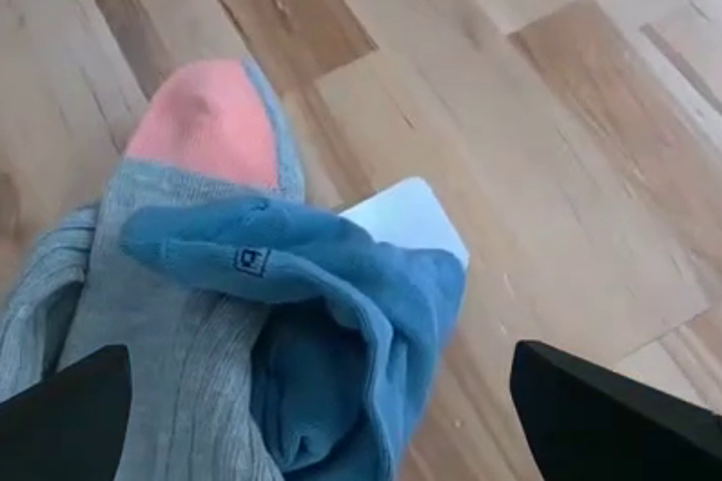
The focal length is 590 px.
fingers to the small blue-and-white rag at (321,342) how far approx. 48 mm
